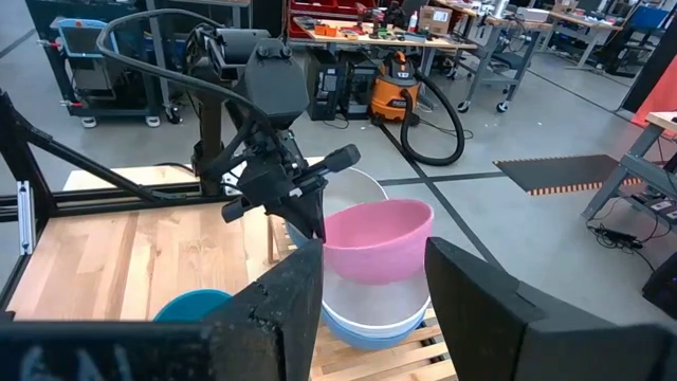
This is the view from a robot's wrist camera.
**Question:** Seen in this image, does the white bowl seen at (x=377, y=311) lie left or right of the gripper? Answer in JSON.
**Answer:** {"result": "right"}

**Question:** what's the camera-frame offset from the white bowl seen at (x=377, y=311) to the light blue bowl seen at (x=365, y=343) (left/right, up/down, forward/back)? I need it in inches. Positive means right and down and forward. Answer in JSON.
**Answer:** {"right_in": -0.7, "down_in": 0.7, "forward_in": -2.0}

